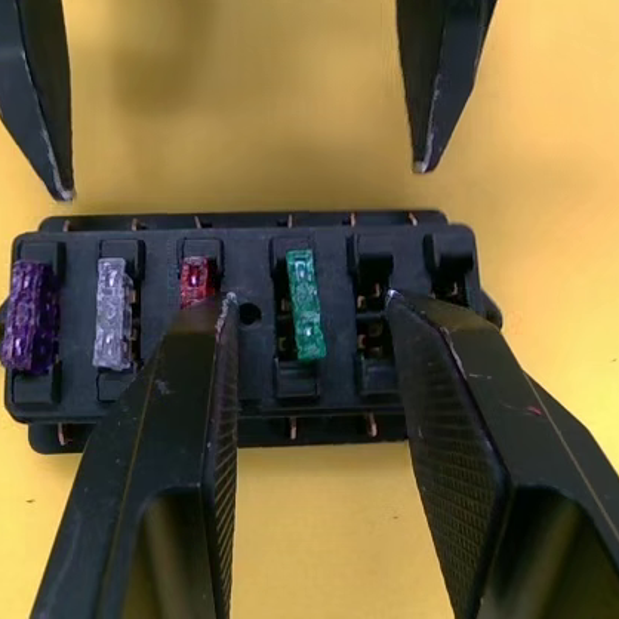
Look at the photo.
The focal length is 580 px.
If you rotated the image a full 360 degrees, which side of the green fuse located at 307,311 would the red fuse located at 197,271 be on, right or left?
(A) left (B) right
(A)
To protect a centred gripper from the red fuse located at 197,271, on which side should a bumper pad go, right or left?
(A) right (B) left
(B)
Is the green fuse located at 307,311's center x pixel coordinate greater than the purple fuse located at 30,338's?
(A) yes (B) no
(A)
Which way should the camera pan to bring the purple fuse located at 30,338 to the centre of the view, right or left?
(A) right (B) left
(B)
